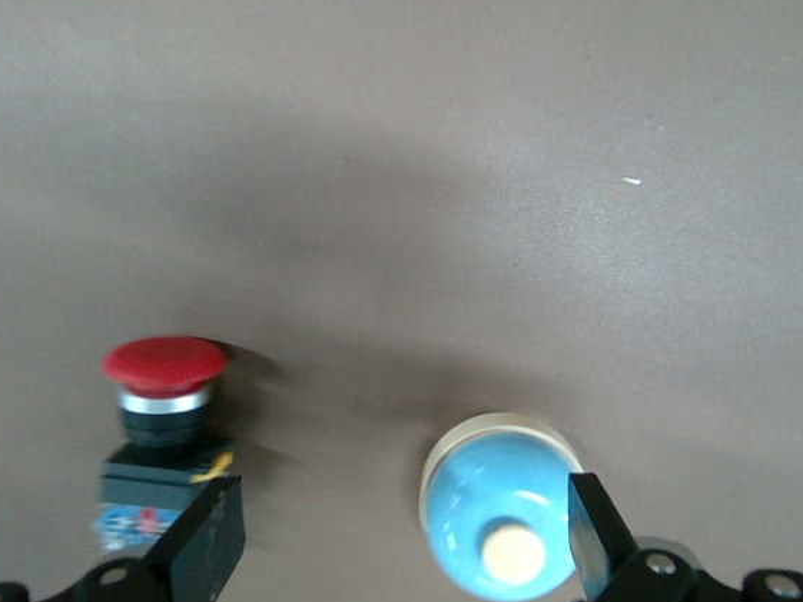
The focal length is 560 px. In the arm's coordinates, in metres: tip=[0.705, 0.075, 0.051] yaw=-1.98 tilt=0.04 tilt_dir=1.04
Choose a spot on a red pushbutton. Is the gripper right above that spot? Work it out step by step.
Red pushbutton: pixel (166, 366)
Going straight down, the gripper lands at: (417, 422)
Offset right in the picture ≈ -0.083 m
Offset up in the picture ≈ 0.030 m
Picture right, in the arm's axes = (cos(yaw), sin(yaw)) = (cos(-1.98), sin(-1.98)) = (-0.398, -0.917)
Picture up, in the arm's axes = (-sin(yaw), cos(yaw)) = (0.917, -0.398)
Move = offset right * picture right + offset up * picture up = -0.083 * (-0.398, -0.917) + 0.030 * (0.917, -0.398) = (0.061, 0.064) m
Goal = tip + move = (0.705, 0.075) + (0.061, 0.064) = (0.766, 0.139) m
Length of the move = sqrt(0.061^2 + 0.064^2) = 0.088 m
Lined up (within 0.02 m)? 0.088 >= 0.02, so no
